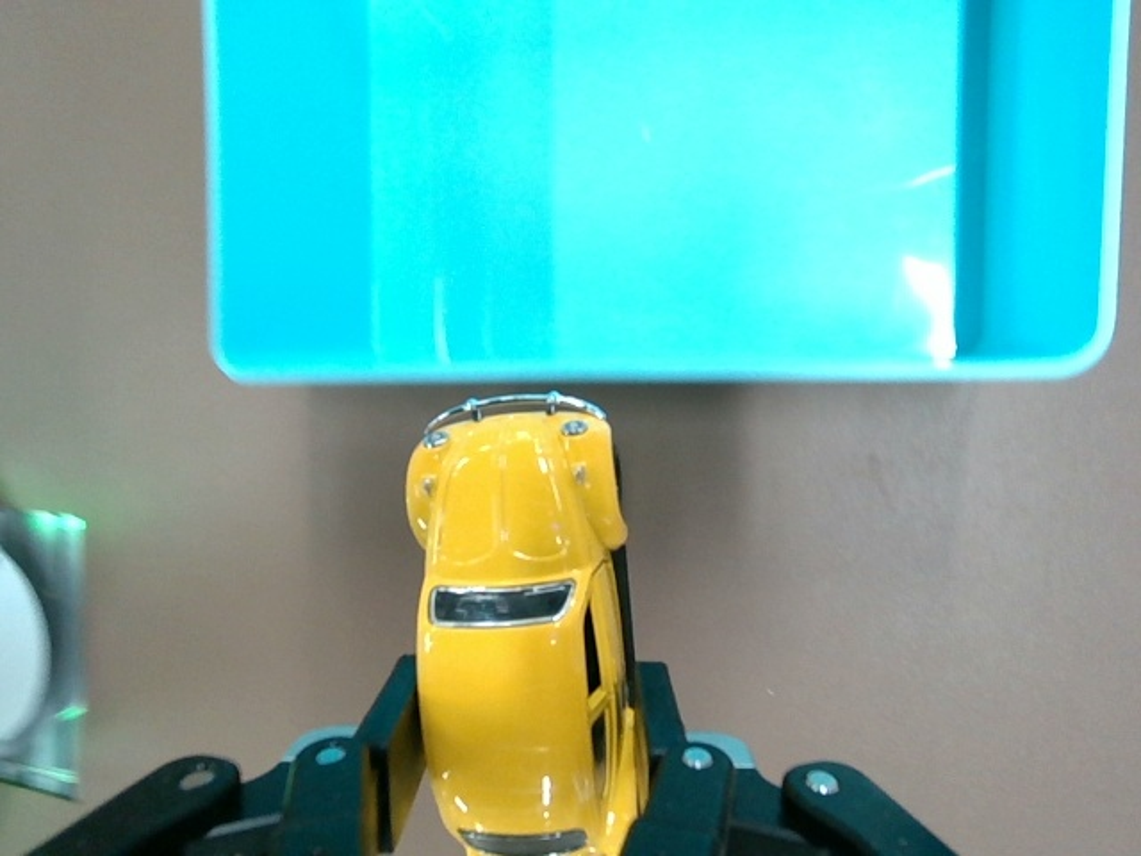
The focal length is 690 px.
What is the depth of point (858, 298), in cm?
30.3
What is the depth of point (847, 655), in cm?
31.4
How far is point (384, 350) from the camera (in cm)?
37.4
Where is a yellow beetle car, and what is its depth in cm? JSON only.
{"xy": [532, 730], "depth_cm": 12.9}
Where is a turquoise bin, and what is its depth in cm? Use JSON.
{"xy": [466, 188], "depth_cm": 35.5}
